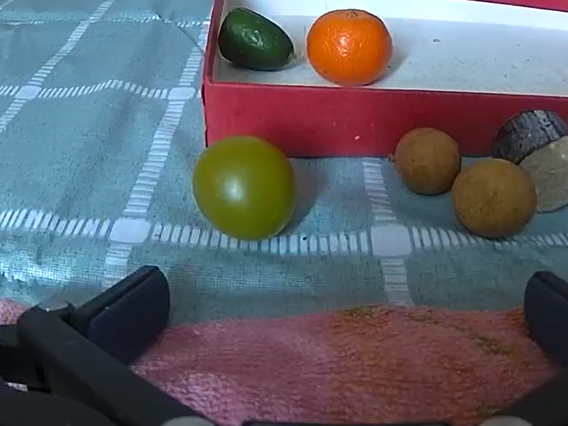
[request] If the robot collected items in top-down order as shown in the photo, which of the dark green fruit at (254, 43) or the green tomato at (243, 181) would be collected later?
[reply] the green tomato
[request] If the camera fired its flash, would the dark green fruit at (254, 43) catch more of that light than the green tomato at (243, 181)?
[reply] no
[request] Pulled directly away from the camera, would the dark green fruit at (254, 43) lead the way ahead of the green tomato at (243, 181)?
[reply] yes
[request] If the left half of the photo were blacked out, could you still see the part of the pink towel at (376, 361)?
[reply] yes
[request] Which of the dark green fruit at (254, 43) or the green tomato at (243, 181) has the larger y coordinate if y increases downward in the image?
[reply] the green tomato
